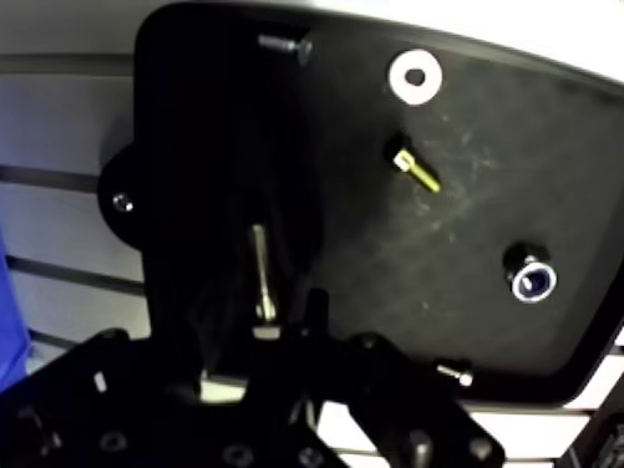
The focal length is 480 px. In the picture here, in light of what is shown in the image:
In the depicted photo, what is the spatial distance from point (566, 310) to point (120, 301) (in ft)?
0.668

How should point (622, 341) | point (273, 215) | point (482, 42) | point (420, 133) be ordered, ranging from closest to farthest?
point (482, 42) < point (420, 133) < point (273, 215) < point (622, 341)

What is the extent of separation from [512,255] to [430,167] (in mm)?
51

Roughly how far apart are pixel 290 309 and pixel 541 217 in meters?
0.107

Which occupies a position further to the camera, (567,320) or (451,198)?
(567,320)

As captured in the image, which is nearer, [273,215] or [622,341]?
[273,215]

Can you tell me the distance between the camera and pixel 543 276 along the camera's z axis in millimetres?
168

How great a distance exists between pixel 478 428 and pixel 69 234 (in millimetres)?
183

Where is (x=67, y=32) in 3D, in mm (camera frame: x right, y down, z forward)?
(-91, -74, 148)

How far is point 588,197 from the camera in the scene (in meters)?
0.159

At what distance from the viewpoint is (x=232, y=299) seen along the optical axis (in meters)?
0.187

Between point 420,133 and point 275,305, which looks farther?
point 275,305

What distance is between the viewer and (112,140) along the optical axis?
170mm

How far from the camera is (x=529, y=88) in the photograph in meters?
0.143

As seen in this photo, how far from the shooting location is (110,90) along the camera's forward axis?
6.30 inches

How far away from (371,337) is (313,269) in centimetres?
6.2

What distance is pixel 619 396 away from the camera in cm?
153.6

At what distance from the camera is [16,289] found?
0.710 feet

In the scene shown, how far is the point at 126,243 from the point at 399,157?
110 mm

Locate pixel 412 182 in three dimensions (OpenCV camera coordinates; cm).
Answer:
(3.5, -1.8, 16.4)

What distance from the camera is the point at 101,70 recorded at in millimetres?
159

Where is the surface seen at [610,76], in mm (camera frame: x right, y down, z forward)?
(104, -57, 137)

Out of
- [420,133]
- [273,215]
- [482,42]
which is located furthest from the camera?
[273,215]
